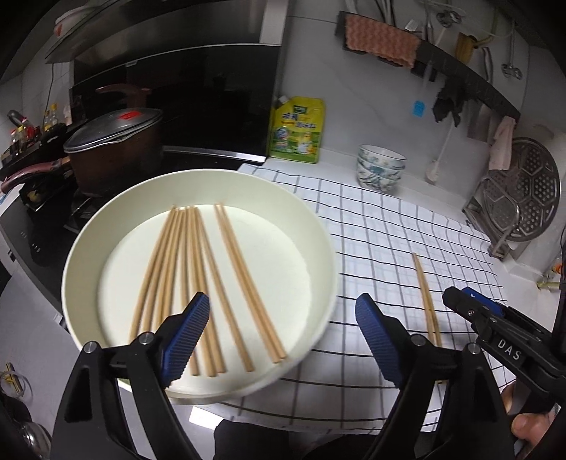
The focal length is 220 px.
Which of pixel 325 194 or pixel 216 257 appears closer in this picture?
pixel 216 257

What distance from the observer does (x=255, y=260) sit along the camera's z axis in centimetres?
25.6

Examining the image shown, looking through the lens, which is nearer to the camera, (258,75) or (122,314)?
(122,314)

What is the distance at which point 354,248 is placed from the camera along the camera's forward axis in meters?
0.334

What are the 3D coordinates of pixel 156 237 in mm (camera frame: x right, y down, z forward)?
(-170, 0, 257)

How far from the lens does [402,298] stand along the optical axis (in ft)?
0.890

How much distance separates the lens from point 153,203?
272mm

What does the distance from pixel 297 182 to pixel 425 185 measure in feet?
1.366

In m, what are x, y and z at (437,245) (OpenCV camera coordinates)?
(0.331, 0.016, 0.380)

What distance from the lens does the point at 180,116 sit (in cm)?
47.0

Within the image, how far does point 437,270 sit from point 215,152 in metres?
0.579

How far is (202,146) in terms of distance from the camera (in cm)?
52.0

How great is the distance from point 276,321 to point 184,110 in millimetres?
548

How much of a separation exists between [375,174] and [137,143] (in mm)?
457

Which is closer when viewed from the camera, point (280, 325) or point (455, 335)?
point (280, 325)

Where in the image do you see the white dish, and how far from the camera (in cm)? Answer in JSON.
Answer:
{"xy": [318, 248], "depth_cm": 23.5}

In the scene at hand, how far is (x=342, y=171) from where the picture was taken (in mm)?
548

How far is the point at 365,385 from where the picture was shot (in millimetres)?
178
